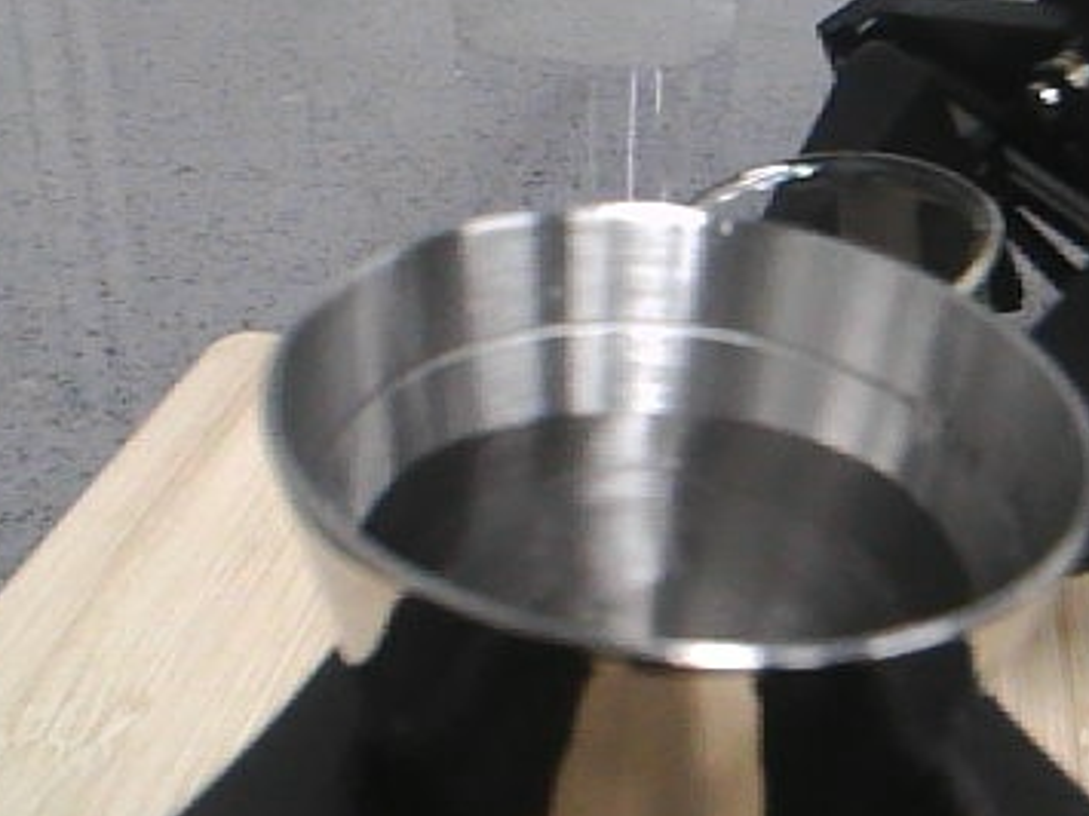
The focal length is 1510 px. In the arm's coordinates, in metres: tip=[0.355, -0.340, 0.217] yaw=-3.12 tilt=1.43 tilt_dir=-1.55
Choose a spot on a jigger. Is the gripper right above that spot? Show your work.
Jigger: at (691, 519)
Going straight down, the gripper lands at: (637, 703)
Gap right in the picture ≈ 0.004 m
Gap up in the picture ≈ -0.002 m
Picture right, in the arm's axes = (cos(yaw), sin(yaw)) = (cos(-3.12), sin(-3.12)) = (-1.000, -0.022)
Picture up, in the arm's axes = (-sin(yaw), cos(yaw)) = (0.022, -1.000)
Move = gap right * picture right + gap up * picture up = 0.004 * (-1.000, -0.022) + (-0.002) * (0.022, -1.000) = (-0.004, 0.002) m
Goal = tip + move = (0.355, -0.340) + (-0.004, 0.002) = (0.351, -0.338) m
Distance to move = sqrt((-0.004)^2 + 0.002^2) = 0.004 m
Lined up (within 0.02 m)? 0.004 < 0.02, so yes
